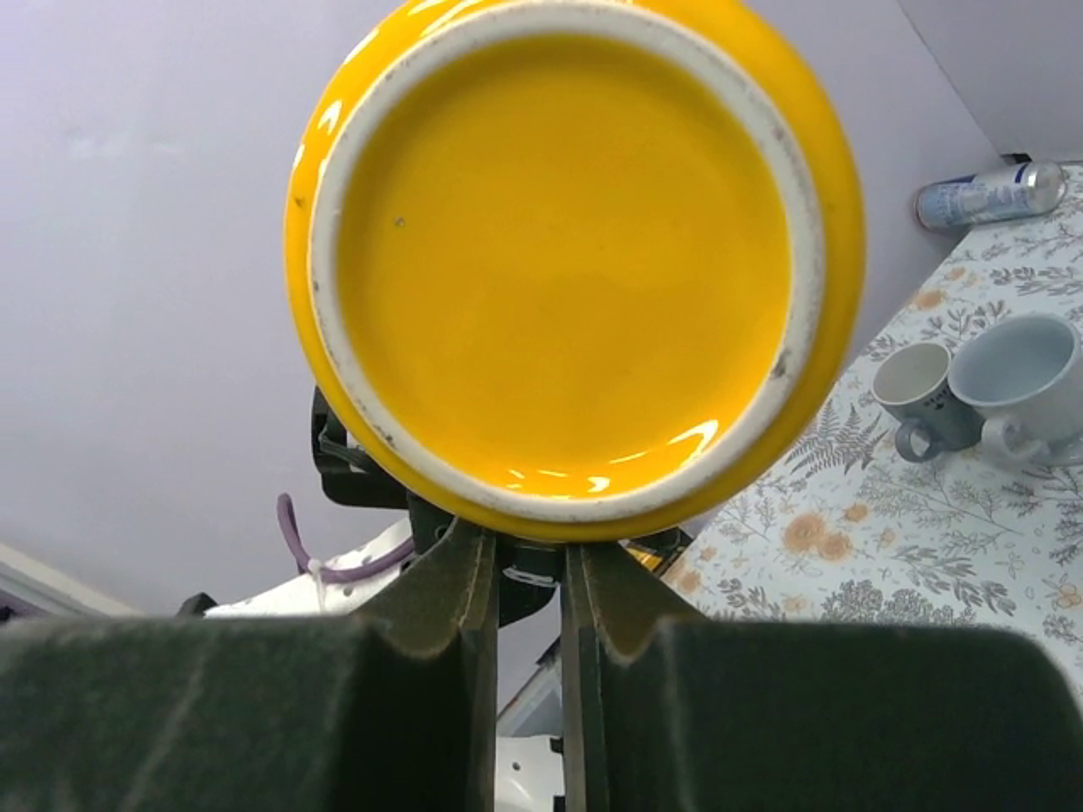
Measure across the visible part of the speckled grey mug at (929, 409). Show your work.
True span ≈ 9.4 cm
Endpoints: (904, 349), (946, 449)
Apparent span = √((946 - 904)² + (449 - 349)²) = 108 px
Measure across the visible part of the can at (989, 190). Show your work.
True span ≈ 5.2 cm
Endpoints: (987, 173), (995, 221)
Apparent span = √((995 - 987)² + (221 - 173)²) = 49 px
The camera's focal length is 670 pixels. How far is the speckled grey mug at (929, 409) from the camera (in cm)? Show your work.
Depth = focal length × true span / apparent span = 670 × 9.4 / 108 = 58.3 cm
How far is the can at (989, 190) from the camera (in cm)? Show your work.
Depth = focal length × true span / apparent span = 670 × 5.2 / 49 = 71.1 cm
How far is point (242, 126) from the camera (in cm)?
60.5
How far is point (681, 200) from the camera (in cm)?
8.2
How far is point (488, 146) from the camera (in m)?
0.08
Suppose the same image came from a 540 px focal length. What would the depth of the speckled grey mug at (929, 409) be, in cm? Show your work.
Depth = focal length × true span / apparent span = 540 × 9.4 / 108 = 47.0 cm
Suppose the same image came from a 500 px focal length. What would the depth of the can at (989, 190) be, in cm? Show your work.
Depth = focal length × true span / apparent span = 500 × 5.2 / 49 = 53.1 cm
